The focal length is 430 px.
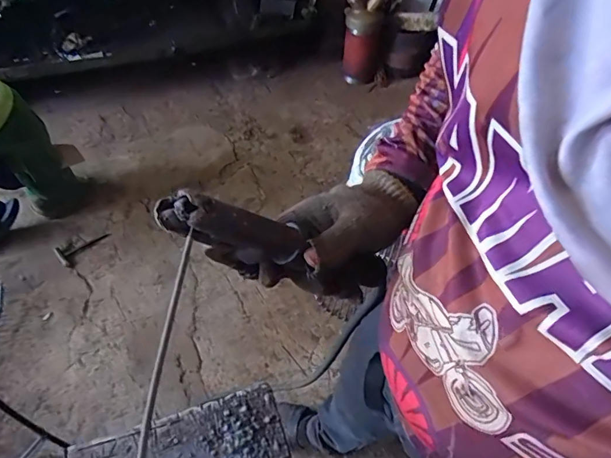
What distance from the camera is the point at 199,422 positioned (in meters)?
0.297

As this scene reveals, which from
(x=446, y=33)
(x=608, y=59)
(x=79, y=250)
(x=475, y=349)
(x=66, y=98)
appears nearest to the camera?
(x=608, y=59)

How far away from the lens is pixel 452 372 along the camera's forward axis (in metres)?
0.266

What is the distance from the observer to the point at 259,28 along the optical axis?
2.123 meters

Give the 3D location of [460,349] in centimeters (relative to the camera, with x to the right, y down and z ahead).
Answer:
(8.8, 6.9, 25.5)

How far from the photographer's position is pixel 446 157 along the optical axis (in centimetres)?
30.4

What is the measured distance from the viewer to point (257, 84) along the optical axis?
2227mm

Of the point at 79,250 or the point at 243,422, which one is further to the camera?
the point at 79,250

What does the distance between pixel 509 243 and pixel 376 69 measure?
2.148 m

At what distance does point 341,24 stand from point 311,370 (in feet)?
5.829

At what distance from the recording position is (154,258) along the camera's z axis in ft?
5.001

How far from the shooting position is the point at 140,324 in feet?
4.363

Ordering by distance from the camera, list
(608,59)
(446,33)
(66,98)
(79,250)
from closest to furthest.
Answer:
(608,59) < (446,33) < (79,250) < (66,98)

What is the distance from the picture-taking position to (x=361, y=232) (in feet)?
1.167

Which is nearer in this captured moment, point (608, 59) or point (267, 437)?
point (608, 59)

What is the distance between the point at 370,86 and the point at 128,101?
1.207m

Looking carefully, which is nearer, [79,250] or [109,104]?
[79,250]

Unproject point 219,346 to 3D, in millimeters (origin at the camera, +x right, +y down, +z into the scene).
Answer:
(-260, 356, 1296)

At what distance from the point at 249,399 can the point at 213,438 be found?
0.035 m

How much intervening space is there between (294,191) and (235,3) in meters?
1.005

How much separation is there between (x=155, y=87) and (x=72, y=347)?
54.29 inches

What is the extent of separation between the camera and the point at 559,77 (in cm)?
17.8

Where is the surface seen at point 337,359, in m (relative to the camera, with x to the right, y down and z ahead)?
(0.091, 0.380, 1.274)
